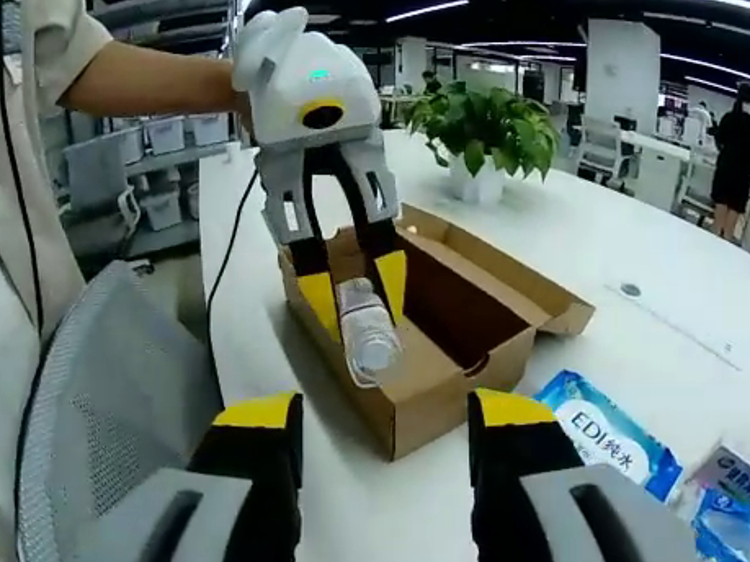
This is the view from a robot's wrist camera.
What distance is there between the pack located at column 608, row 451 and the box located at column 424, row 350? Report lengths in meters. 0.236 meters.
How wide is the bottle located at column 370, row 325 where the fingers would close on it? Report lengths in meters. 0.026 meters.
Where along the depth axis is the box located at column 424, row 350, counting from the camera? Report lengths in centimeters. 38.4 centimeters.
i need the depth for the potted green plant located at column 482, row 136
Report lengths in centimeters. 70.8 centimeters.
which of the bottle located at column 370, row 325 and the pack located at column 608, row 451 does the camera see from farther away The pack.
